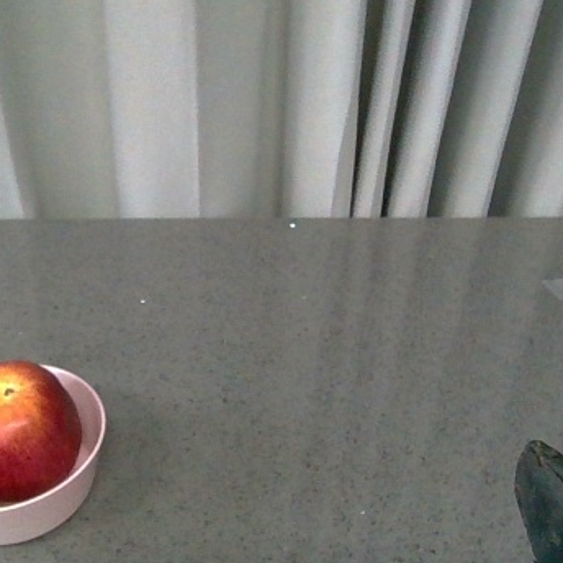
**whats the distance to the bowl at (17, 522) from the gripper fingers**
28.8 cm.

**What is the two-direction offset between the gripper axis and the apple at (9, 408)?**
Left 10.8 cm / down 14.9 cm.

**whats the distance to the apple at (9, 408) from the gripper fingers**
27.2 cm.

